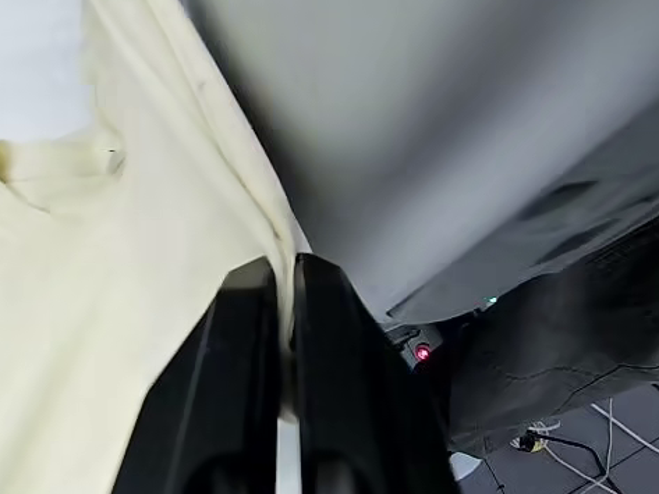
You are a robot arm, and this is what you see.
Query: Has the point at 291,237 got more than 180 millimetres of space between it and the camera?
Options: Yes | No
Result: No
Query: distance camera the point at 66,199
Options: 499 millimetres | 262 millimetres
Result: 262 millimetres
Query: From where this photo was taken, how far away is the point at 73,163?
Options: 586 millimetres | 123 millimetres | 269 millimetres
Result: 269 millimetres
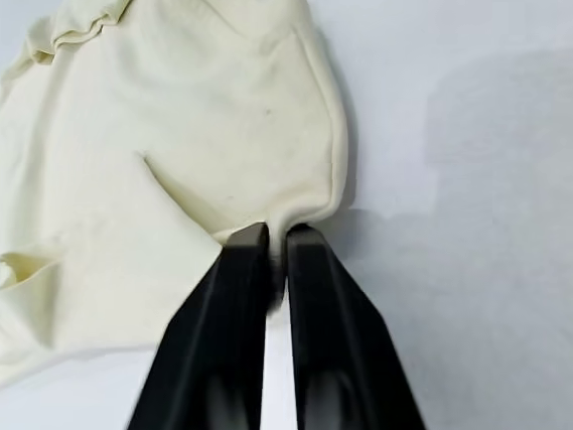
Query: Has the point at 415,49 got more than 54 millimetres of space between it and the camera?
Options: No | Yes
Result: Yes
Query: distance camera the point at 51,59
Options: 947 millimetres | 257 millimetres | 493 millimetres | 134 millimetres
Result: 257 millimetres
Query: From where this photo was taken, how far away is the point at 21,162?
Options: 110 millimetres | 166 millimetres | 252 millimetres
Result: 252 millimetres
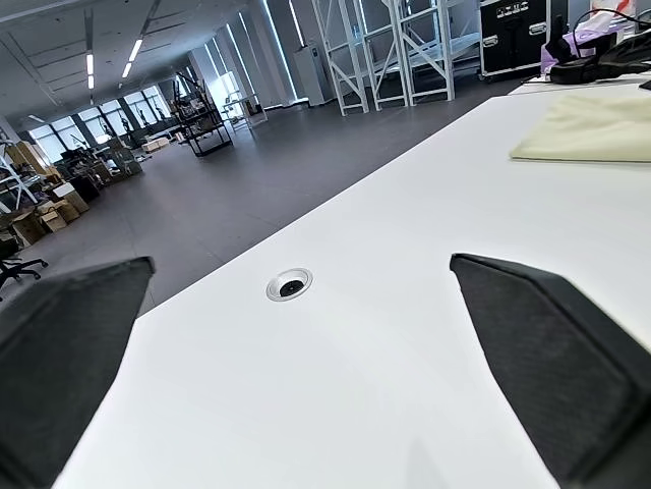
Query: Has the point at 326,438 got more than 120 millimetres of space between it and the camera?
Options: No | Yes
Result: Yes
Query: distance camera the point at 575,158
Options: 308 millimetres | 621 millimetres | 438 millimetres
Result: 438 millimetres
Query: From where this photo was taken, how far away is the point at 208,320?
Options: 391 millimetres | 137 millimetres | 231 millimetres
Result: 391 millimetres
